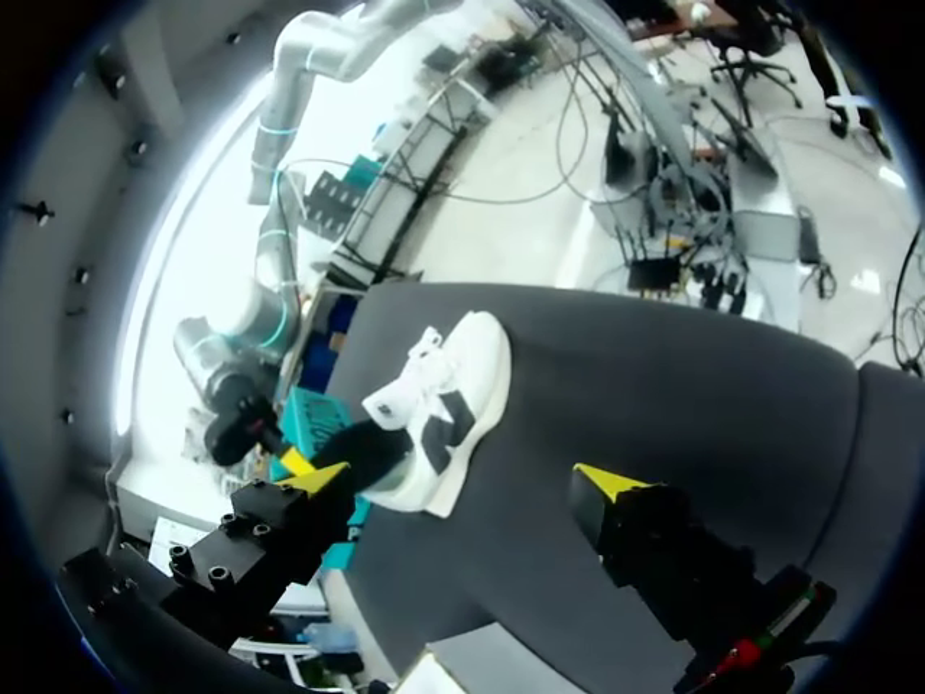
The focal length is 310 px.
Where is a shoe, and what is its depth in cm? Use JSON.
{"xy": [448, 396], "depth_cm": 36.6}
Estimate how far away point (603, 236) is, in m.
1.289
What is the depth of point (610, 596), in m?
0.190
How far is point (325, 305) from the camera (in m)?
2.850
